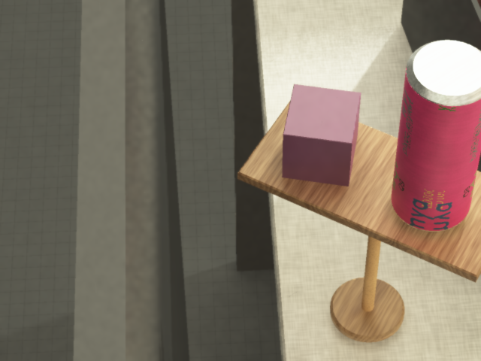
What is the depth separation between the block seen at 320,134 and point 19,275, the farther of the two?
[1] 2328 millimeters
[2] 1309 millimeters
[2] 1309 millimeters
From where this photo was taken, how far away is point 313,216?
[1] 1182 millimeters
[2] 496 millimeters
[3] 766 millimeters
[1] 1182 millimeters
What is the Euclidean distance between the can seen at 438,136 and the block seen at 320,134?
[1] 215 millimeters
[2] 100 millimeters
[2] 100 millimeters
From the camera, how far is the can seen at 438,136?
[1] 890 millimeters
[2] 567 millimeters
[1] 890 millimeters
Is it the case that point 435,103 is closer to the camera than point 380,163?
[1] Yes
[2] No
[1] Yes
